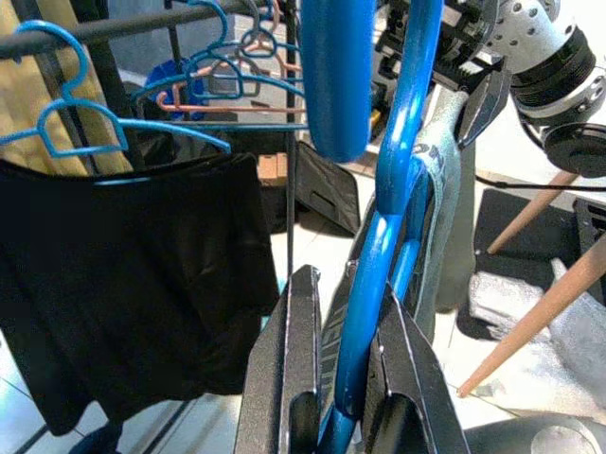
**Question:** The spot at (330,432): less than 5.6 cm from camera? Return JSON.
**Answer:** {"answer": false}

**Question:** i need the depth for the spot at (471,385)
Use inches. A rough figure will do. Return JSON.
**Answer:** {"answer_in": 42}

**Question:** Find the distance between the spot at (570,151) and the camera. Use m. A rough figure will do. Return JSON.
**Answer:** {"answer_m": 0.32}

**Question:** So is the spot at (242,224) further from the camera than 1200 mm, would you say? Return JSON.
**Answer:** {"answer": false}

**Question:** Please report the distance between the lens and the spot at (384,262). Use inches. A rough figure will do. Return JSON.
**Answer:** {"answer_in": 3}

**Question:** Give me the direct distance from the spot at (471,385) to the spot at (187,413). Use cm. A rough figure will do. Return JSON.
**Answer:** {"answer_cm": 76}

